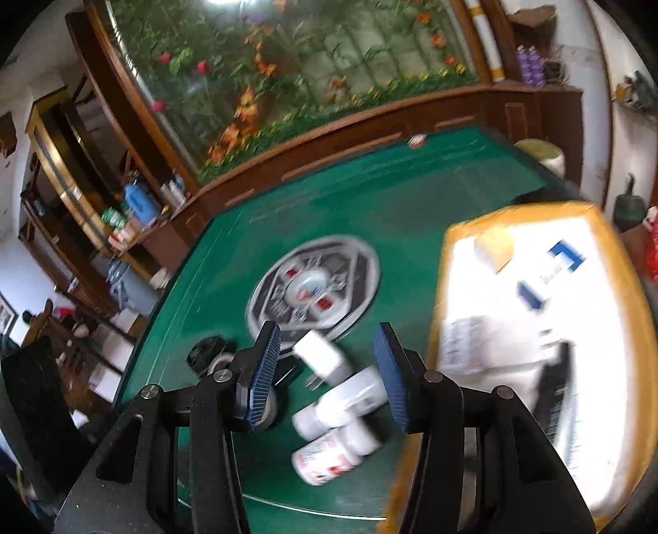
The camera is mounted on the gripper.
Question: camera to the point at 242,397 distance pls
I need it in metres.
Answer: 0.073 m

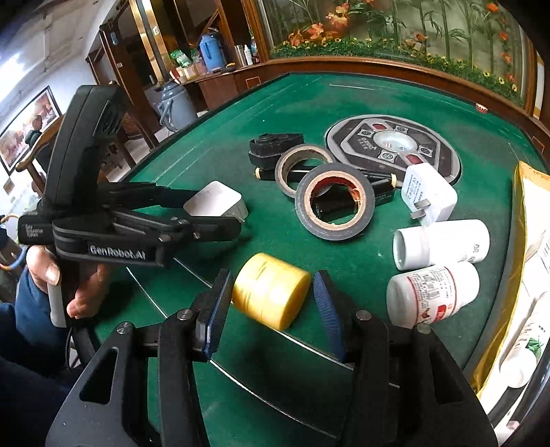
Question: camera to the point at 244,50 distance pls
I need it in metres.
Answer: 1.136 m

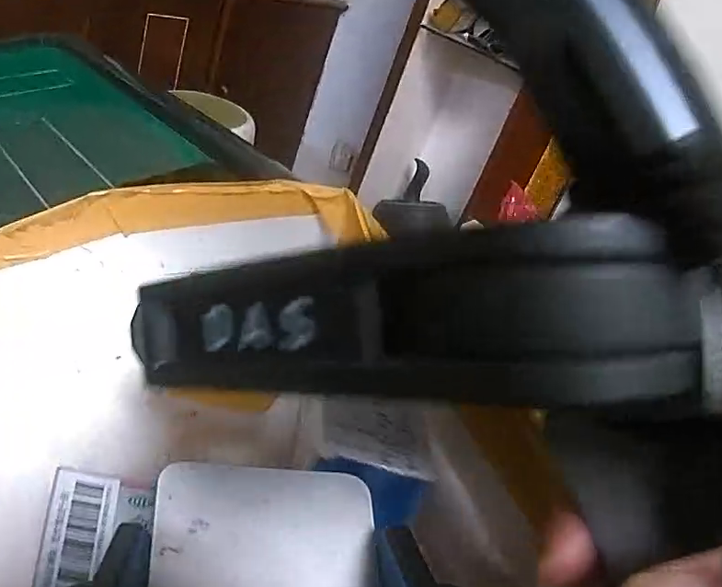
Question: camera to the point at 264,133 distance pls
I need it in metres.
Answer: 1.567 m

